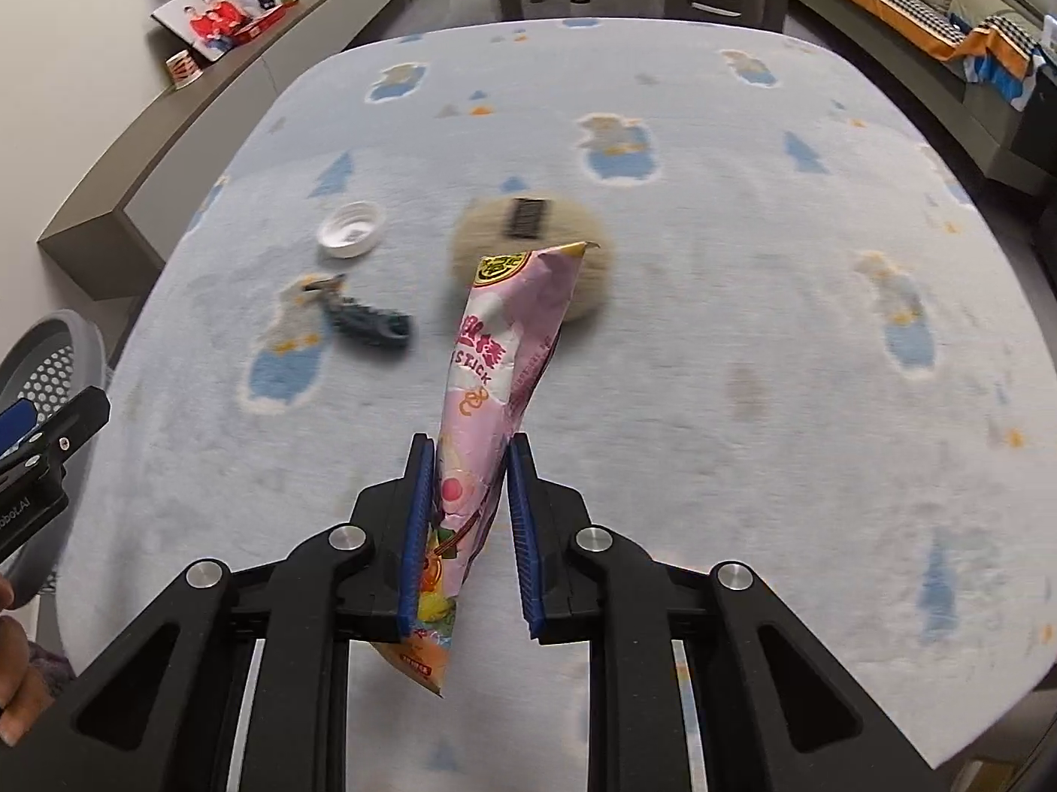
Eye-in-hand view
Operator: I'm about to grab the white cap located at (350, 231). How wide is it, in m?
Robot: 0.042 m
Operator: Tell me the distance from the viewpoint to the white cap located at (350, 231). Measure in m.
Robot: 0.276 m
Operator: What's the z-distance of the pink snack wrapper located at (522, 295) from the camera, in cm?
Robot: 12.1 cm
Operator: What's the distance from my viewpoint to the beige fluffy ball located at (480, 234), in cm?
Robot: 20.1 cm
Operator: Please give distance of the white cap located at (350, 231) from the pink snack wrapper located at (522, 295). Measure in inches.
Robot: 7.4 in
